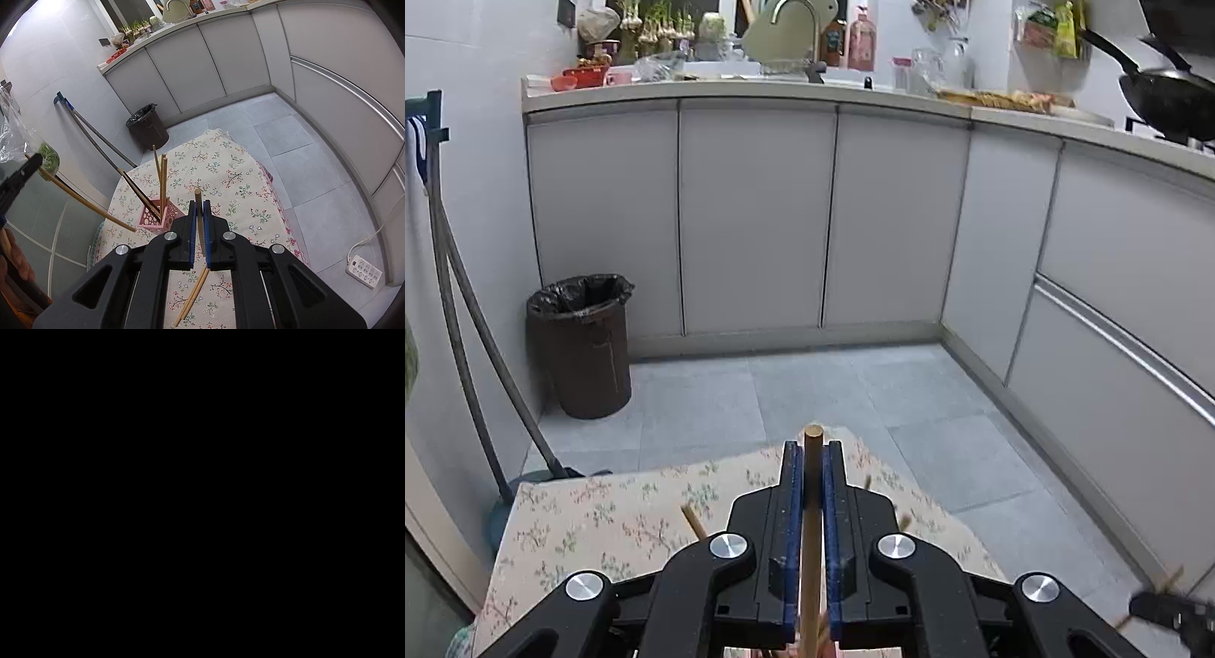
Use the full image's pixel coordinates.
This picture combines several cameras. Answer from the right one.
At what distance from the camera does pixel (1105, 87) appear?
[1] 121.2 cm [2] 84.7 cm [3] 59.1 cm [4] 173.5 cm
[1] 121.2 cm
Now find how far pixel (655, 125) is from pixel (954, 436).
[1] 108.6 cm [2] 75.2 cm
[1] 108.6 cm
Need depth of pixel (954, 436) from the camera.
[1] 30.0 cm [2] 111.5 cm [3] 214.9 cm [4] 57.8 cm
[2] 111.5 cm
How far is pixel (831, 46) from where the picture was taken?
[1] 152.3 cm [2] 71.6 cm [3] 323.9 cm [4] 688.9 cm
[1] 152.3 cm
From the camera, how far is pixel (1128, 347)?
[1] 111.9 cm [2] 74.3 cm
[2] 74.3 cm
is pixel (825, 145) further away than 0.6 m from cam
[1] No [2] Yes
[2] Yes
